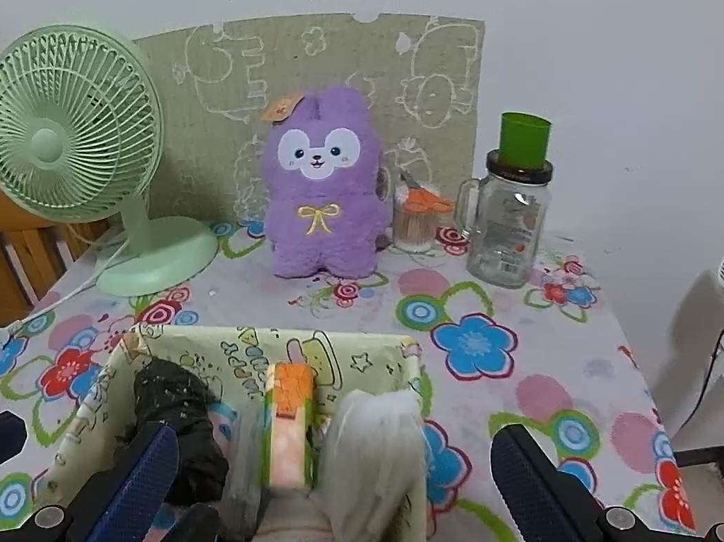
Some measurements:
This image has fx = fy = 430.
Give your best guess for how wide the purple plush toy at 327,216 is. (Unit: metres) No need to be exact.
Looks like 0.12 m.
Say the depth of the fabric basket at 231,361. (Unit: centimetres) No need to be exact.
Roughly 28 cm.
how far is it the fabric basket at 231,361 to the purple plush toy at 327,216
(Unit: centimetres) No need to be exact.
Close to 22 cm.
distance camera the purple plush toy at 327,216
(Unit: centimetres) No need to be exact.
44 cm.
